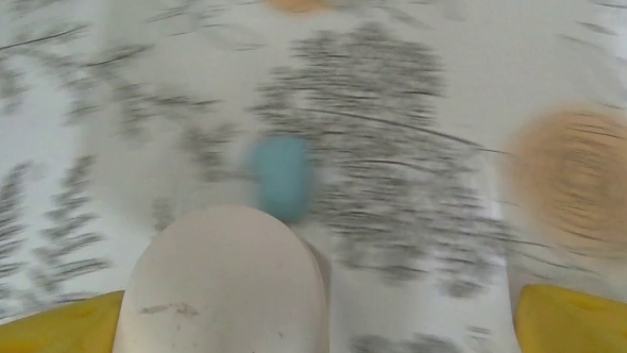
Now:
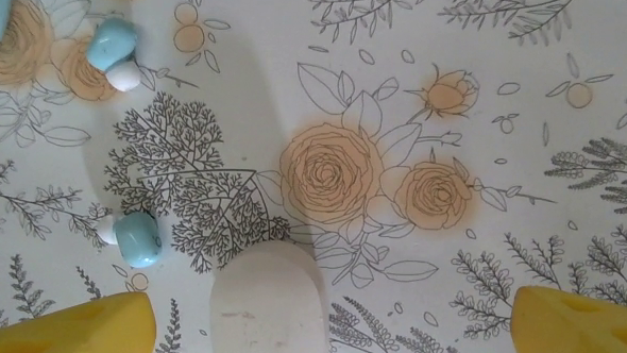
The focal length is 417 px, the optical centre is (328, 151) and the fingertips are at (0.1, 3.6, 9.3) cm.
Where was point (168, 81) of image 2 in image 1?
[380, 13]
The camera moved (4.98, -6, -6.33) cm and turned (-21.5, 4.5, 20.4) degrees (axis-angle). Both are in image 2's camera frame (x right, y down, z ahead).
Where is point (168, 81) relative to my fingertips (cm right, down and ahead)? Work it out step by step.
In image 1: (380, 13)
Lens distortion: small
Corrected for the turn = (380, 13) rotated by (21.5, -4.5, -20.4) degrees = (260, -199)
Shift in y = -199 - 81 = -280 px
Pixels from centre = -199 - 151 = -350 px
Depth = (focal length * move down - pixels from centre * move ahead) / shift = (417 * (-6) - (-350) * (-6.33)) / (-280) = (-2502 - 2215.5) / (-280) = -4717.5 / (-280) = 16.8 cm
Right of the camera = (x - centre x) * depth / focal length = (168 - 328) * 16.8 / 417 = -6.4 cm
Down from the camera = (y - centre y) * depth / focal length = (81 - 151) * 16.8 / 417 = -2.8 cm
From the fingertips = (right, down, depth) - fingertips = (-6.4, -2.8, 16.8) - (0.1, 3.6, 9.3) = (-6.5, -6.4, 7.5) cm
Would the fingertips close on that exact spot? no
